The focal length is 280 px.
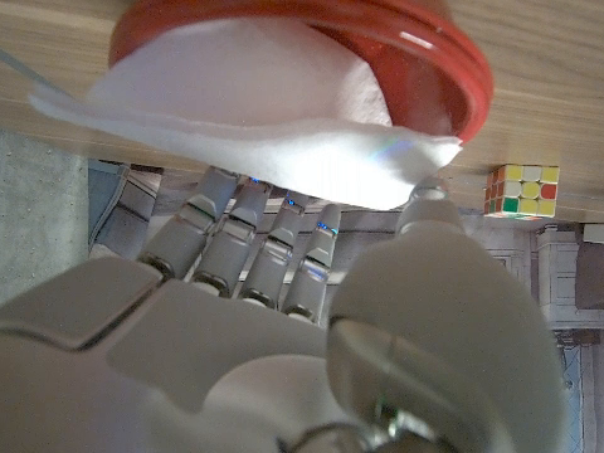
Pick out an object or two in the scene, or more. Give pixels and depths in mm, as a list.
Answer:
- bowl [456, 63]: 81 mm

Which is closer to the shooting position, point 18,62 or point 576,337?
point 18,62

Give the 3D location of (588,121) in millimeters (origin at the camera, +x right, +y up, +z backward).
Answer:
(228, 77, -228)

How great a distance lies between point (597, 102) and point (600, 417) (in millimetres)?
955

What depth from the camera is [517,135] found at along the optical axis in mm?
267

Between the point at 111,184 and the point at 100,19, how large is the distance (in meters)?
0.664

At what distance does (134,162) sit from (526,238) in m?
1.058

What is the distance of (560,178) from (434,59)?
440 mm

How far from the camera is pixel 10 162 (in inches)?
21.00

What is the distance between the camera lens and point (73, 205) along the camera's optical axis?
0.722 metres

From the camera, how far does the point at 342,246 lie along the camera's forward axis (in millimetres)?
722

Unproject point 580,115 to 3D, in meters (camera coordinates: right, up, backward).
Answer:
(0.214, 0.078, -0.219)

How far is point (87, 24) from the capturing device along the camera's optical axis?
0.607ft

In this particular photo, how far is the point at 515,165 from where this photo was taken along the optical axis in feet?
1.155

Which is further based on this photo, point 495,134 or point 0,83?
point 0,83

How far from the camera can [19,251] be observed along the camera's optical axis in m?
0.571

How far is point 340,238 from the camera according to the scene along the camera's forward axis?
72.4cm

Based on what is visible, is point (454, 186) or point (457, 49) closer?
point (457, 49)
